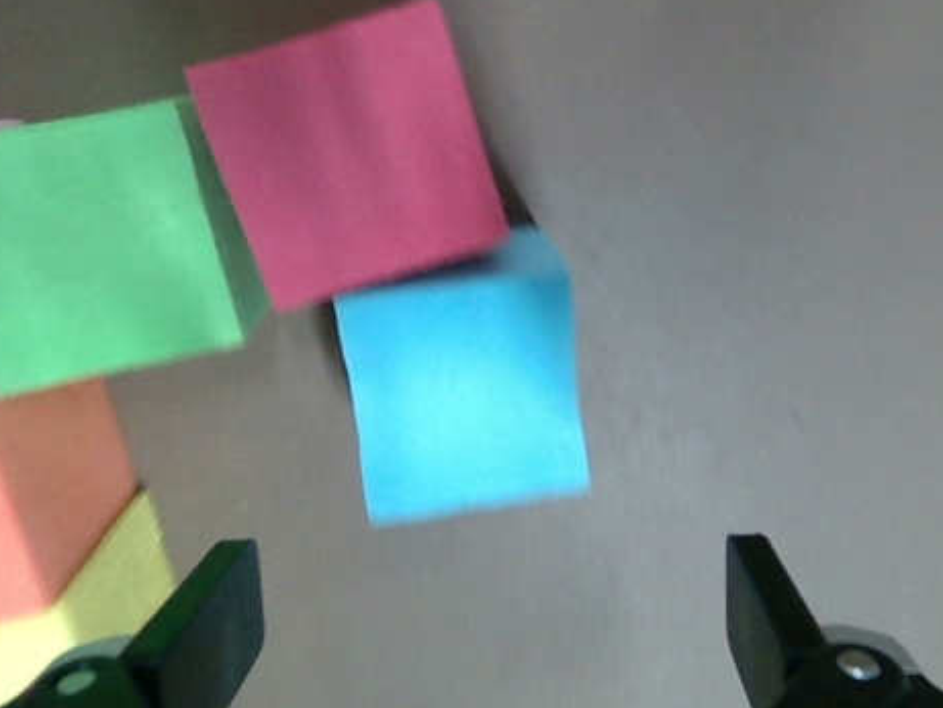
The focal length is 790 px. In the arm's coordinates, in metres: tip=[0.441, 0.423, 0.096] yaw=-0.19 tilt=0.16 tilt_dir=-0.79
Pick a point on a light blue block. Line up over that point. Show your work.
Light blue block: at (463, 371)
Spot straight below the gripper: (482, 465)
Offset right in the image ≈ -0.004 m
Offset up in the image ≈ 0.026 m
Image right, in the arm's axes = (cos(yaw), sin(yaw)) = (cos(-0.19), sin(-0.19)) = (0.982, -0.189)
Image up, in the arm's axes = (-sin(yaw), cos(yaw)) = (0.189, 0.982)
Move = offset right × image right + offset up × image up = -0.004 × (0.982, -0.189) + 0.026 × (0.189, 0.982) = (0.001, 0.026) m
New position = tip + move = (0.441, 0.423) + (0.001, 0.026) = (0.442, 0.449) m
Distance to move = √(0.001² + 0.026²) = 0.026 m
Lined up before the move (within 0.02 m)? 0.026 ≥ 0.02, so no
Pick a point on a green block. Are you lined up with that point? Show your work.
Green block: at (84, 238)
Spot straight below the gripper: (482, 465)
Offset right in the image ≈ -0.084 m
Offset up in the image ≈ 0.062 m
Image right, in the arm's axes = (cos(yaw), sin(yaw)) = (cos(-0.19), sin(-0.19)) = (0.982, -0.189)
Image up, in the arm's axes = (-sin(yaw), cos(yaw)) = (0.189, 0.982)
Move = offset right × image right + offset up × image up = -0.084 × (0.982, -0.189) + 0.062 × (0.189, 0.982) = (-0.071, 0.077) m
New position = tip + move = (0.441, 0.423) + (-0.071, 0.077) = (0.370, 0.500) m
Distance to move = √((-0.071)² + 0.077²) = 0.105 m
Lined up (within 0.02 m)? 0.105 ≥ 0.02, so no
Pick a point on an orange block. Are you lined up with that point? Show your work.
Orange block: at (7, 488)
Spot straight below the gripper: (482, 465)
Offset right in the image ≈ -0.111 m
Offset up in the image ≈ 0.004 m
Image right, in the arm's axes = (cos(yaw), sin(yaw)) = (cos(-0.19), sin(-0.19)) = (0.982, -0.189)
Image up, in the arm's axes = (-sin(yaw), cos(yaw)) = (0.189, 0.982)
Move = offset right × image right + offset up × image up = -0.111 × (0.982, -0.189) + 0.004 × (0.189, 0.982) = (-0.108, 0.025) m
New position = tip + move = (0.441, 0.423) + (-0.108, 0.025) = (0.333, 0.448) m
Distance to move = √((-0.108)² + 0.025²) = 0.111 m
Lined up (within 0.02 m)? 0.111 ≥ 0.02, so no
